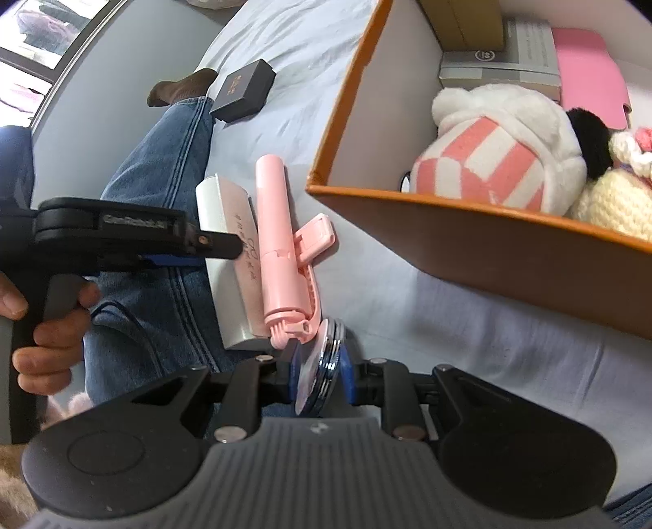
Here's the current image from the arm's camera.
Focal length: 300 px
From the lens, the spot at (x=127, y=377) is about 18 centimetres away.
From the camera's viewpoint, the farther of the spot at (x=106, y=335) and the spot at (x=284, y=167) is the spot at (x=284, y=167).
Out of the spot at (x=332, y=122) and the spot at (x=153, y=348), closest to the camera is the spot at (x=332, y=122).
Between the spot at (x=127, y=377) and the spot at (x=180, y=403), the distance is 16 centimetres.
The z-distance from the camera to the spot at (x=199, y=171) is 37 centimetres.
